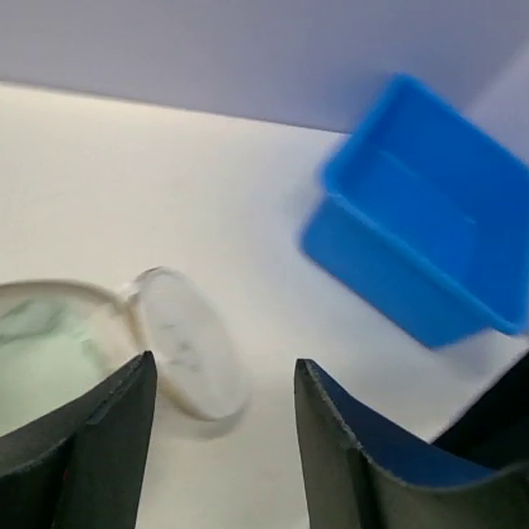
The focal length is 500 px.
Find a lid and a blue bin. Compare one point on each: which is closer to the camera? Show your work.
Lid: at (176, 324), depth ≈ 50.0 cm
Blue bin: at (425, 225), depth ≈ 82.5 cm
Comparison: 50.0 < 82.5
Answer: lid
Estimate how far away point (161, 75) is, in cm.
67.5
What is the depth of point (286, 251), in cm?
66.2
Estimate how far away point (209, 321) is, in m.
0.557
